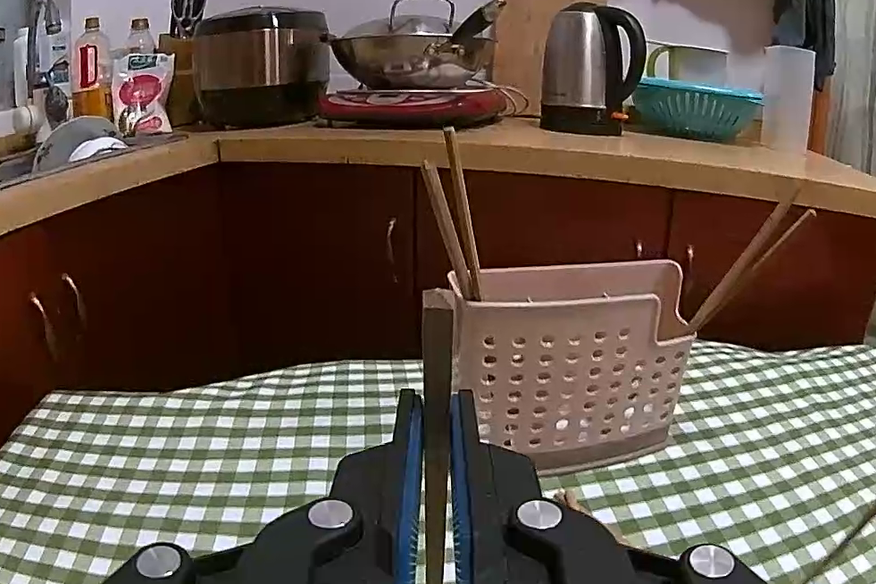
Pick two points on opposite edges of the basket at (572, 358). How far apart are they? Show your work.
Real size ≈ 15.7 cm
Edges: (568, 265), (582, 467)
Size in pixels = √((582 − 568)² + (467 − 265)²) = 202 px
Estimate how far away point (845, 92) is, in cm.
122.7
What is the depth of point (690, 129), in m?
0.952
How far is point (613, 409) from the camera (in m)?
0.387
